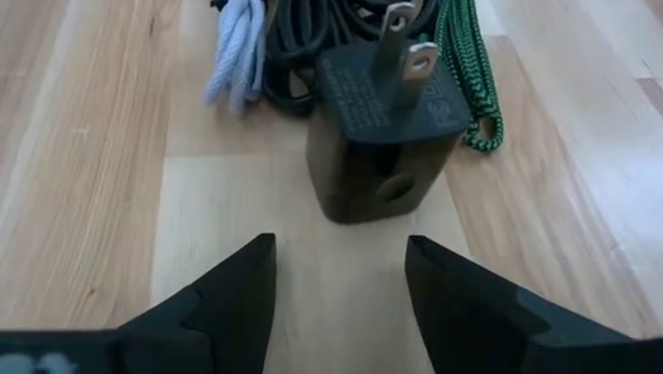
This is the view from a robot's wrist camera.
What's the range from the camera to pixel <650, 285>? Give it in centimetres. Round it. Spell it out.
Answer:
Thirteen centimetres
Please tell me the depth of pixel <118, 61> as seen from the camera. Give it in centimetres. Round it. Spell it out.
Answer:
Fifteen centimetres
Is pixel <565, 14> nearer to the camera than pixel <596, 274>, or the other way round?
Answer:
Pixel <596, 274>
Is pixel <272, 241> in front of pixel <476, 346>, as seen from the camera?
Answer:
No
